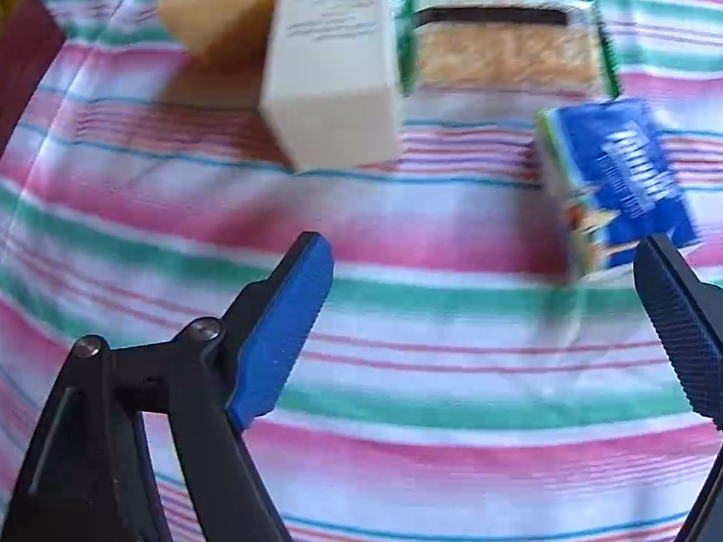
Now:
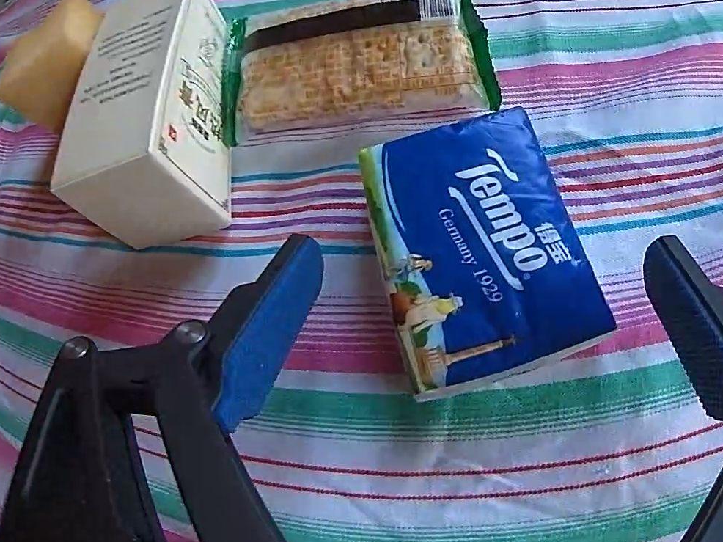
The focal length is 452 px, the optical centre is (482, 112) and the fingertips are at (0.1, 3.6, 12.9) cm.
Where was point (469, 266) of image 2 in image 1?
[618, 194]
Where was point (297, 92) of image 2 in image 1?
[472, 62]
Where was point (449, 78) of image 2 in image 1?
[588, 71]
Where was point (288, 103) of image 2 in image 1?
[463, 70]
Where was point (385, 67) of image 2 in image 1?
[542, 55]
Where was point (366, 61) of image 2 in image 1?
[529, 49]
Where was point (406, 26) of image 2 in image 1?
[559, 28]
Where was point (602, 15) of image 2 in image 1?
[676, 43]
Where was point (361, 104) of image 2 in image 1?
[522, 79]
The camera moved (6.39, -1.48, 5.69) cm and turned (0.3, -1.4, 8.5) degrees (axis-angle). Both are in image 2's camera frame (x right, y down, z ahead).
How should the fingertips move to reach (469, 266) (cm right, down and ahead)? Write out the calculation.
In image 1: (618, 194)
Lens distortion: small
With the camera's turn undone = (618, 194) rotated by (-0.3, 1.4, -8.5) degrees = (641, 175)
Shift in x = 641 - 469 = 172 px
Pixels from centre = 641 - 482 = 159 px
Depth = (focal length * move right - pixels from centre * move ahead) / shift = (452 * 6.39 - 159 * 5.69) / 172 = (2888.28 - 904.71) / 172 = 1983.57 / 172 = 11.5 cm
Right of the camera: about -0.4 cm
Down from the camera: about 4.1 cm
Offset = (right, down, depth) - fingertips = (-0.4, 4.1, 11.5) - (0.1, 3.6, 12.9) = (-0.5, 0.5, -1.4) cm
Between the fingers? yes
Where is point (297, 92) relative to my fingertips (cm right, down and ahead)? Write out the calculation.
In image 1: (472, 62)
Lens distortion: small
With the camera's turn undone = (472, 62) rotated by (-0.3, 1.4, -8.5) degrees = (476, 66)
Shift in x = 476 - 297 = 179 px
Pixels from centre = 476 - 482 = -6 px
Depth = (focal length * move right - pixels from centre * move ahead) / shift = (452 * 6.39 - (-6) * 5.69) / 179 = (2888.28 - (-34.14)) / 179 = 2922.42 / 179 = 16.3 cm
Right of the camera: about -7.1 cm
Down from the camera: about -0.8 cm
Offset = (right, down, depth) - fingertips = (-7.1, -0.8, 16.3) - (0.1, 3.6, 12.9) = (-7.2, -4.4, 3.4) cm
Between the fingers? no
